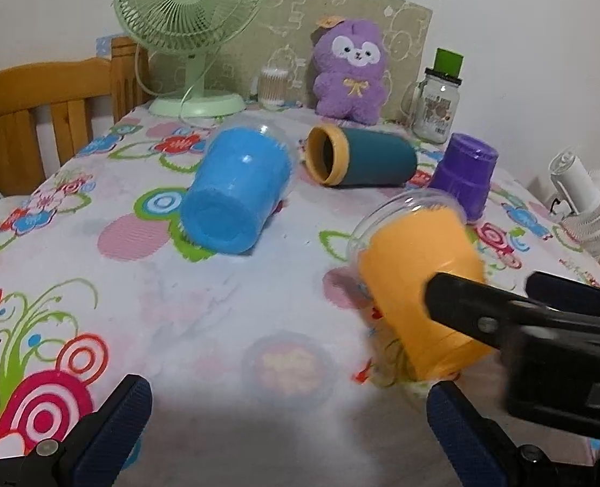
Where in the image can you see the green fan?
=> 190,20
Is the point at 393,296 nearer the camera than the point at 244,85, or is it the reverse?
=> the point at 393,296
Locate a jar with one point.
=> 438,101
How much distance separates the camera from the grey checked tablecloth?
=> not in view
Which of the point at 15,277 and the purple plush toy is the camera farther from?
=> the purple plush toy
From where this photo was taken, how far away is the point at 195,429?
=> roughly 4.6 inches
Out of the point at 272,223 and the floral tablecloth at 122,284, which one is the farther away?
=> the point at 272,223
